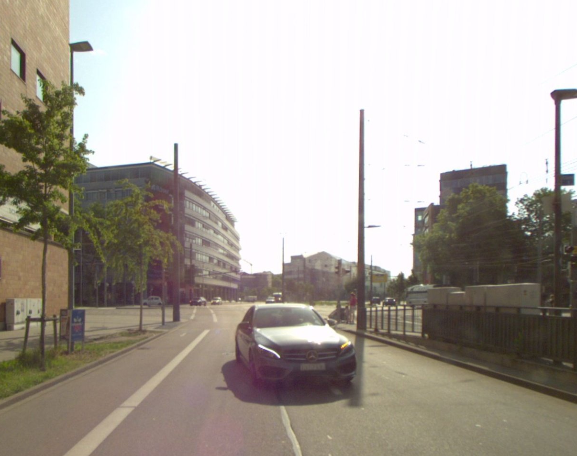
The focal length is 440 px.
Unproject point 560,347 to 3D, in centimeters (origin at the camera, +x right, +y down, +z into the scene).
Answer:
(429, 197, 744)

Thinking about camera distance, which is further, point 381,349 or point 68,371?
point 381,349

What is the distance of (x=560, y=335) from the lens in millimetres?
7493

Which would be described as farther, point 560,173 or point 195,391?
point 560,173

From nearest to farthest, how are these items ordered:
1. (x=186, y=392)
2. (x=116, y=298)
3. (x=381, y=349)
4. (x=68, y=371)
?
(x=186, y=392) < (x=68, y=371) < (x=381, y=349) < (x=116, y=298)

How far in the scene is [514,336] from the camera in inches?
339

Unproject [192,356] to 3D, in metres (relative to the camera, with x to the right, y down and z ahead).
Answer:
(-2.83, 3.72, 11.99)

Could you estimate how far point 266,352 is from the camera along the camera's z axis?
7.79 metres

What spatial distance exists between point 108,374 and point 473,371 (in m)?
7.80

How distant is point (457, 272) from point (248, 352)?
79.2m

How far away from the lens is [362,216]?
2019 cm

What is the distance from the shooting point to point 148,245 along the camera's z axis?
19.4 m

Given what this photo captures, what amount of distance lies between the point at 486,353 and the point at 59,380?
29.0ft

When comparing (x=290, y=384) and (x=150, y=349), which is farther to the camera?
(x=150, y=349)

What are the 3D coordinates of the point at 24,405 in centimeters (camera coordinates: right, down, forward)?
(-424, 280, 611)

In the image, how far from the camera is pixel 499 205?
77153 millimetres

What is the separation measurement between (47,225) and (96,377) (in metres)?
3.85

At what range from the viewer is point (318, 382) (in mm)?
8278

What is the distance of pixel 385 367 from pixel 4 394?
7897 mm

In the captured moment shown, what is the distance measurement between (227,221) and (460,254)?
5981cm

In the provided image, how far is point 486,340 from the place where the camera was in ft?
31.3

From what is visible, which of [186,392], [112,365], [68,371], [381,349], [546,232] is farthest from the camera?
[546,232]

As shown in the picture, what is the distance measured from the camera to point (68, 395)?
699 centimetres
